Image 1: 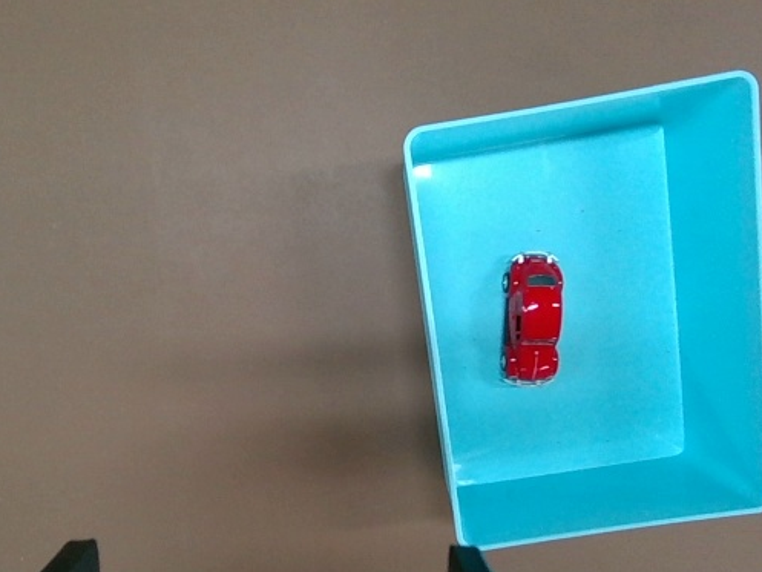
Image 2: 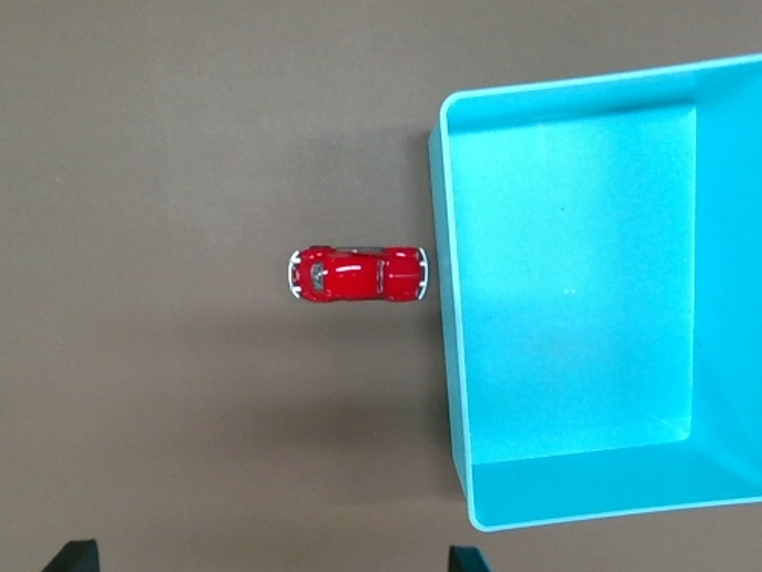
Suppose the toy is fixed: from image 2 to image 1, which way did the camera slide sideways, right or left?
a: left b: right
a: left
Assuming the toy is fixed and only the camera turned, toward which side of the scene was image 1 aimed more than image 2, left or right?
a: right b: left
b: left
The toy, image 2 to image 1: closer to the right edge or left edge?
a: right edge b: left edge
a: right edge
